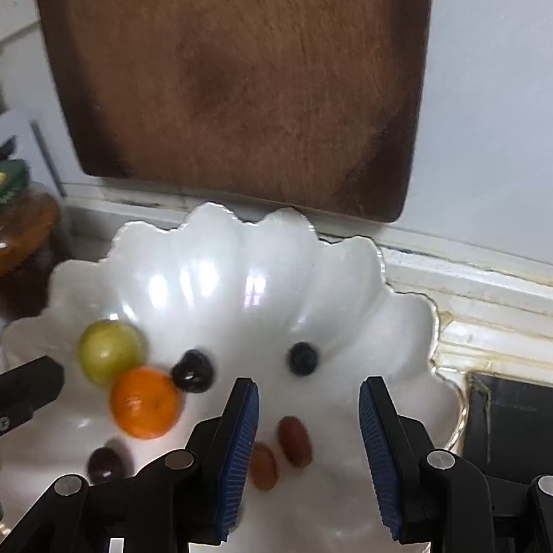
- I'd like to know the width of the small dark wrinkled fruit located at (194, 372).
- 0.027 metres
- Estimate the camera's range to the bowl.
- 0.287 metres
